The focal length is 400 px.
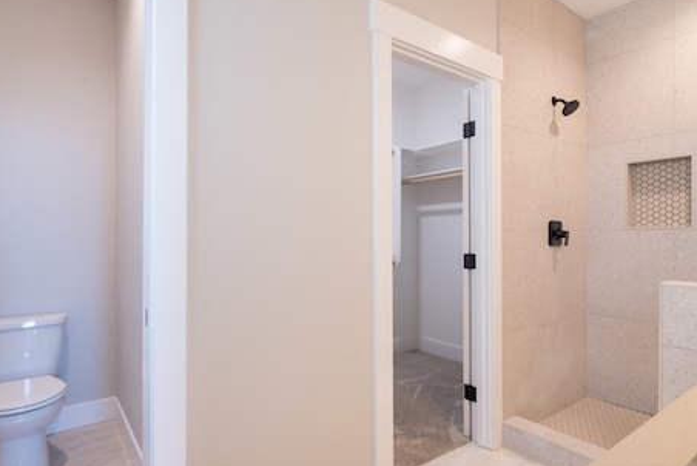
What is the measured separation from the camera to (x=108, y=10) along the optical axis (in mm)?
2795

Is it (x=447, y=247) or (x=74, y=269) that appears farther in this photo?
(x=447, y=247)

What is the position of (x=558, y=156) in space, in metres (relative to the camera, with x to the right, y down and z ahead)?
(1.42, -0.51, 2.60)

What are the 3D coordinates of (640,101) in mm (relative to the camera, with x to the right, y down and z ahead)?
(1945, -876, 2537)

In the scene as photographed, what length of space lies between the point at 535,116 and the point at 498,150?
1.57 ft

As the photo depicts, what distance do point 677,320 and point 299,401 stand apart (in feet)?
5.04

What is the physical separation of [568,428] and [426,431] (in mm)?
859

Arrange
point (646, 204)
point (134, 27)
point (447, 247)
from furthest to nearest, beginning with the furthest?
1. point (447, 247)
2. point (646, 204)
3. point (134, 27)

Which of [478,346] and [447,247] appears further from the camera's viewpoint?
[447,247]

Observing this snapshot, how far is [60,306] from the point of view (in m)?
2.65

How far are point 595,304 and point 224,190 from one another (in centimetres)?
265

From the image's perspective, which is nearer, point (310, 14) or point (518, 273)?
point (310, 14)

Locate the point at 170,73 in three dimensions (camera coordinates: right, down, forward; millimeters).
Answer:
(-564, -512, 1346)

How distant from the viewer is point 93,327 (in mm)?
2748

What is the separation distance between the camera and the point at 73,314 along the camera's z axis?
2.69 m

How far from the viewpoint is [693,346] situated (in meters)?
1.47

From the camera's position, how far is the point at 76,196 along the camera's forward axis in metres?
2.71

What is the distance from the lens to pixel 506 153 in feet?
7.60

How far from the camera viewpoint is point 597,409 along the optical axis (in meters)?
2.61

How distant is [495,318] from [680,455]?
1.60 meters

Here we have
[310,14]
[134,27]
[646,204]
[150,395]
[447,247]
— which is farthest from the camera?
[447,247]

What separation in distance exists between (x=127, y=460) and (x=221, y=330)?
1.44 metres

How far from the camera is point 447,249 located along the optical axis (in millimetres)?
3919
